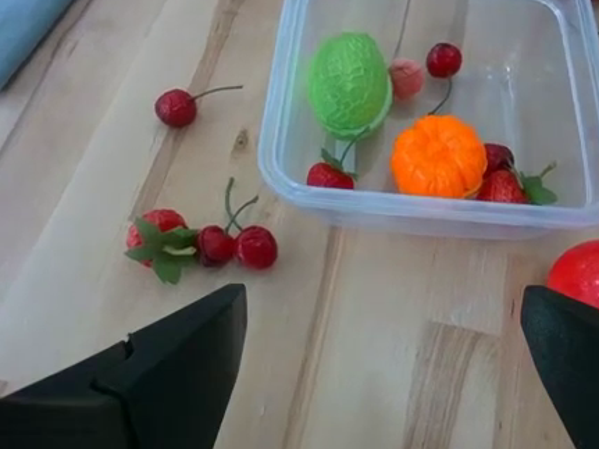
How much is the distance from pixel x=136, y=296 to the dark red cherry at x=444, y=61, in meters? Format: JSON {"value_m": 0.234}
The ribbed orange ball at x=438, y=157: more than 0.1 m from the lens or not? Format: JSON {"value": true}
How far is pixel x=431, y=127 from where the picture was taken, in meters? Format: JSON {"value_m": 0.239}
